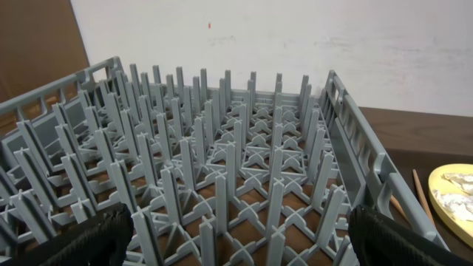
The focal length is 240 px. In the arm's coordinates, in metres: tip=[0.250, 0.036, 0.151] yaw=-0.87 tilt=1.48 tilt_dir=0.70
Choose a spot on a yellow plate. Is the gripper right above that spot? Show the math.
Yellow plate: pixel (460, 226)
Where the gripper would land: below the picture
Offset right in the picture ≈ 0.259 m
Offset up in the picture ≈ 0.114 m
Picture right, in the arm's axes = (cos(yaw), sin(yaw)) = (cos(-0.87), sin(-0.87)) = (0.645, -0.764)
Picture up, in the arm's axes = (-sin(yaw), cos(yaw)) = (0.764, 0.645)
Move = offset right × picture right + offset up × picture up = 0.259 × (0.645, -0.764) + 0.114 × (0.764, 0.645) = (0.254, -0.124) m
New position = tip + move = (0.250, 0.036) + (0.254, -0.124) = (0.504, -0.088) m
Length of the move = √(0.254² + (-0.124)²) = 0.283 m
Lined up (within 0.02 m)? 0.283 ≥ 0.02, so no
